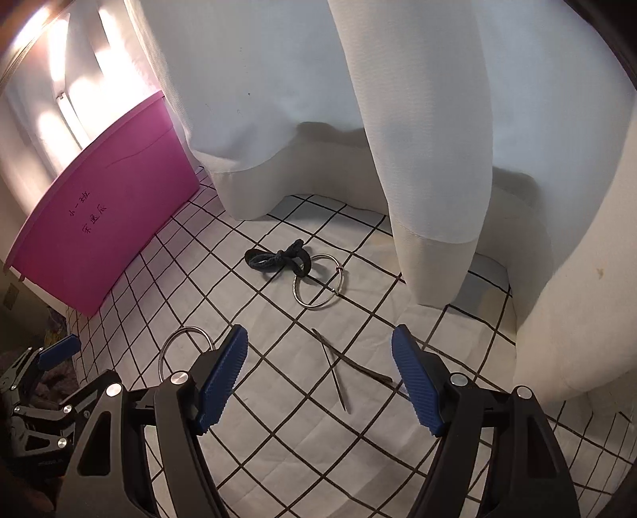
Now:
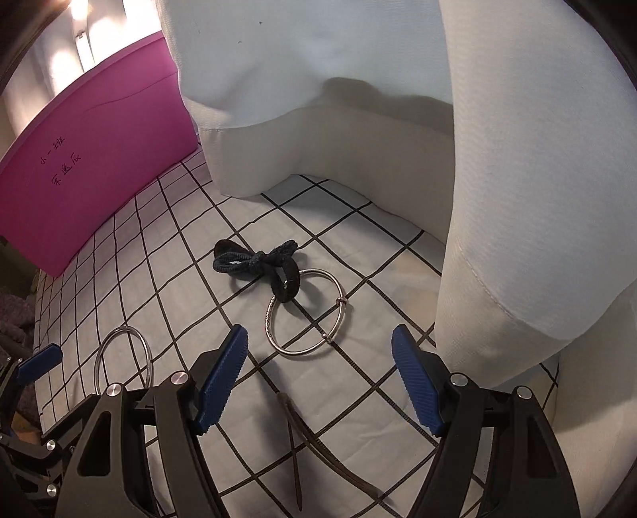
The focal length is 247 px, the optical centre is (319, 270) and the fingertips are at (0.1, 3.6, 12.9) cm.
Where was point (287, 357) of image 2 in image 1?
[313, 309]
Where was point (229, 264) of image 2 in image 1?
[260, 263]
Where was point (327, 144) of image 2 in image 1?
[307, 170]
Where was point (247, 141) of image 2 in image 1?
[252, 178]
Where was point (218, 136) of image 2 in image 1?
[230, 177]
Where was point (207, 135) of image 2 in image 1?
[220, 177]
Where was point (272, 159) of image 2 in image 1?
[271, 188]
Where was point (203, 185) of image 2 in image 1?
[218, 216]
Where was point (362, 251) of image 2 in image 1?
[347, 236]
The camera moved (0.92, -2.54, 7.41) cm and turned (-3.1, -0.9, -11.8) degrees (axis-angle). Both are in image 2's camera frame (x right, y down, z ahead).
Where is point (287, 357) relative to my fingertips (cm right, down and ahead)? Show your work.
In image 1: (313, 309)
Lens distortion: too large to triangulate
Depth: about 12.1 cm
Right of the camera: about -1.7 cm
Down from the camera: about 4.5 cm
From the fingertips = (right, down, depth) - fingertips = (-1.7, 4.5, 12.1) - (0.1, 3.6, 12.9) = (-1.8, 0.9, -0.8) cm
Would closing now pinch that exact spot? yes
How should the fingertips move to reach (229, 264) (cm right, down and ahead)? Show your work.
In image 1: (260, 263)
Lens distortion: small
Without the rotation = (260, 263) rotated by (3.1, 0.9, 11.8) degrees = (268, 238)
Parallax in x = 268 - 229 = 39 px
Pixels from centre = 268 - 319 = -51 px
Depth = (focal length * move right - pixels from centre * move ahead) / parallax = (247 * 0.92 - (-51) * 7.41) / 39 = (227.24 - (-377.91)) / 39 = 605.15 / 39 = 15.5 cm
Right of the camera: about -5.9 cm
Down from the camera: about -0.4 cm
From the fingertips = (right, down, depth) - fingertips = (-5.9, -0.4, 15.5) - (0.1, 3.6, 12.9) = (-6.0, -4.0, 2.6) cm
Would closing now pinch that exact spot? no
